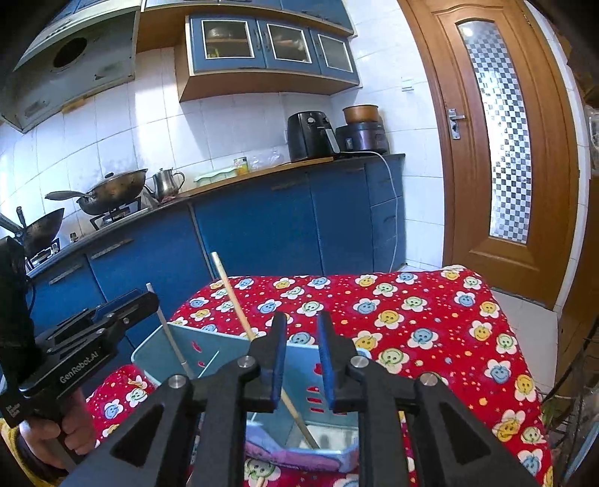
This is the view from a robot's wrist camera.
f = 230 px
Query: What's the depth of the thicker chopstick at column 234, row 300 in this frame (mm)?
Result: I'd say 165 mm.
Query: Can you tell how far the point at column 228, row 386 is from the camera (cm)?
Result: Its depth is about 6.4 cm.
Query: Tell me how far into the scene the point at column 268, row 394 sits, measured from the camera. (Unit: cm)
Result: Somewhere near 6.7 cm.
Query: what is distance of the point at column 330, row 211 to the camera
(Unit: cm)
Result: Depth: 98.7 cm.
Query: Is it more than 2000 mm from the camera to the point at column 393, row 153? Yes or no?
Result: No
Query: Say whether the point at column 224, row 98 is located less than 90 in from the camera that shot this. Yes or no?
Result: Yes
